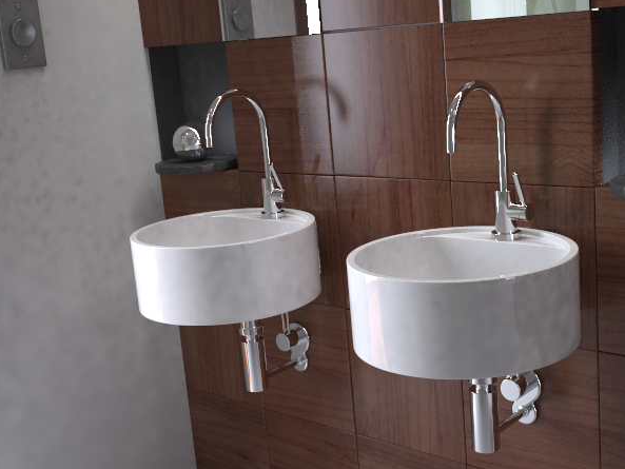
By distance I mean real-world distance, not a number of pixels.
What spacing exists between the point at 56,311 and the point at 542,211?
4.06ft

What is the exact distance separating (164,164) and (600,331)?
1.18 metres

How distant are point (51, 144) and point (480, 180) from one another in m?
1.07

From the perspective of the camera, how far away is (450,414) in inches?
80.7

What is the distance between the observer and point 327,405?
2.31 m

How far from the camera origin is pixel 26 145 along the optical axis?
2.25 metres

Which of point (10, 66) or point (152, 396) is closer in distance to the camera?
point (10, 66)

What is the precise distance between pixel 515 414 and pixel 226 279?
0.65 meters

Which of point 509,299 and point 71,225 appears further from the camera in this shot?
point 71,225

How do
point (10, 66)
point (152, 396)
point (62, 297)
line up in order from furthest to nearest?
point (152, 396)
point (62, 297)
point (10, 66)

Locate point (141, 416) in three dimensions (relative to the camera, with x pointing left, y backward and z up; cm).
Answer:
(47, -257, -50)

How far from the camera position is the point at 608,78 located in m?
1.73

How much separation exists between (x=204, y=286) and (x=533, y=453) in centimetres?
76

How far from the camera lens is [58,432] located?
7.80 feet

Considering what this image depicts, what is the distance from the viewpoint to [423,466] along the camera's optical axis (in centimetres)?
214

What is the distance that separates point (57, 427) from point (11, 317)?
0.32 meters

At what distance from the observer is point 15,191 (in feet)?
7.34

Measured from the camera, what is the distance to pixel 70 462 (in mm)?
2410

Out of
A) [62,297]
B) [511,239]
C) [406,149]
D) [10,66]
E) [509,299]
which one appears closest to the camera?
[509,299]

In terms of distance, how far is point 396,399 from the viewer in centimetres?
215

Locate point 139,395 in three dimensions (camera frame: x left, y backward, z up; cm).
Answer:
(47, -256, -44)

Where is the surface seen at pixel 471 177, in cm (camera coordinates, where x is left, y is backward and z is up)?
(-32, -188, 11)

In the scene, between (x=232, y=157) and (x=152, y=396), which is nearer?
(x=232, y=157)
